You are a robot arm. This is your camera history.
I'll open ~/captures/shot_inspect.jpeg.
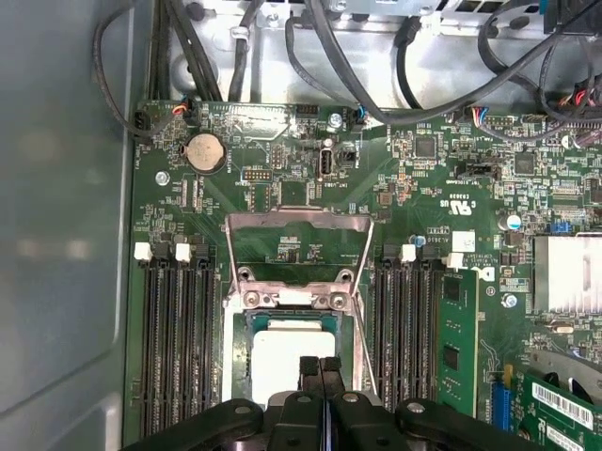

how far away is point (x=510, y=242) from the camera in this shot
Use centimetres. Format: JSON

{"estimate_cm": 20.7}

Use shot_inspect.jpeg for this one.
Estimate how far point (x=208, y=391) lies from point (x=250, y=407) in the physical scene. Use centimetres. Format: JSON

{"estimate_cm": 10.6}

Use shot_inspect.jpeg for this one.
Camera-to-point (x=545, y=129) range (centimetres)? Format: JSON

{"estimate_cm": 21.4}

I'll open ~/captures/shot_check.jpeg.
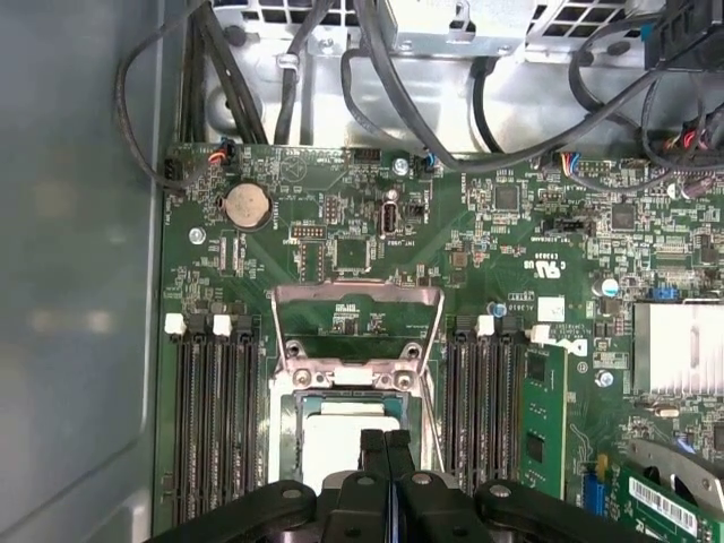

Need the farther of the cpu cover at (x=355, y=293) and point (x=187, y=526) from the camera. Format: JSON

{"estimate": "cpu cover at (x=355, y=293)"}

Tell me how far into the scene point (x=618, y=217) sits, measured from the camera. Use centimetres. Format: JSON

{"estimate_cm": 21.7}

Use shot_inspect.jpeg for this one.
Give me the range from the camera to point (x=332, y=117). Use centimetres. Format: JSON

{"estimate_cm": 20.9}

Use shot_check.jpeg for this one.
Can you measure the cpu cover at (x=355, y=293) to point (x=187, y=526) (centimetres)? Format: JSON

{"estimate_cm": 13.1}

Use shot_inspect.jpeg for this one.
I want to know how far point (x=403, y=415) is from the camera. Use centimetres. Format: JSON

{"estimate_cm": 10.3}

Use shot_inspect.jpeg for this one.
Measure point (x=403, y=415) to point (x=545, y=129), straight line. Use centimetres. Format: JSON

{"estimate_cm": 19.4}

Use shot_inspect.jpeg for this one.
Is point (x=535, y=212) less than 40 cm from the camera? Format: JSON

{"estimate": true}

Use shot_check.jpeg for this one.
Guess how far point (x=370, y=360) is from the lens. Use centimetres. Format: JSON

{"estimate_cm": 20.9}

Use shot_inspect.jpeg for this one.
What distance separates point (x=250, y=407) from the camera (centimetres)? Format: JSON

{"estimate_cm": 10.6}

